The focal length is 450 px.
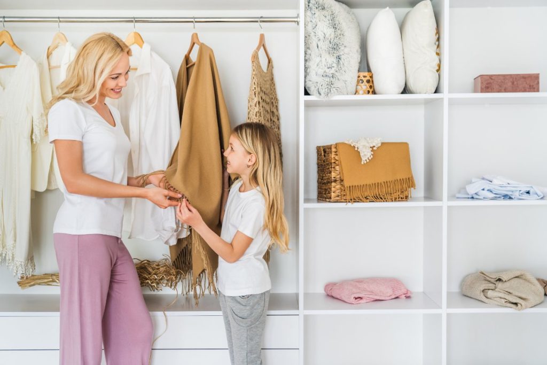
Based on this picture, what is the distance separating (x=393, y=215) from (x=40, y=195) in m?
1.69

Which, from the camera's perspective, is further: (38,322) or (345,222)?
(345,222)

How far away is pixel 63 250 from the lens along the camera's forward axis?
152 centimetres

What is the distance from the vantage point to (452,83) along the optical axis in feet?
7.06

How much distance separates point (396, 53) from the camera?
1896mm

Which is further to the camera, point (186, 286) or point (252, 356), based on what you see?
point (186, 286)

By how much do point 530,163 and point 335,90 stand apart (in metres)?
1.07

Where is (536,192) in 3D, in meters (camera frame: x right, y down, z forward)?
(1.12, 0.04, 1.91)

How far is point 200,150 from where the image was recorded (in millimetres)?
1845

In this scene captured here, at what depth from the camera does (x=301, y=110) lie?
1.84 metres

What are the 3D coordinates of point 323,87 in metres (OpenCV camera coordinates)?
(0.20, -0.39, 1.83)

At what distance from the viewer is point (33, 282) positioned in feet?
6.76

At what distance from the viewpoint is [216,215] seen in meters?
1.80

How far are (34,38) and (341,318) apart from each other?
1.98 meters

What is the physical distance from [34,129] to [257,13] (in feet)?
3.68

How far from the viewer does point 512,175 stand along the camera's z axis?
2.16 m

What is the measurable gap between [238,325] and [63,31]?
1566 mm

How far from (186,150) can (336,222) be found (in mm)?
828

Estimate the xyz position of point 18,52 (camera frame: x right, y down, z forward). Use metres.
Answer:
(-1.12, -0.57, 1.98)

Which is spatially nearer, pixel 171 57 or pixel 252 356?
pixel 252 356

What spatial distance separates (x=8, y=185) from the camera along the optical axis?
1.94 m
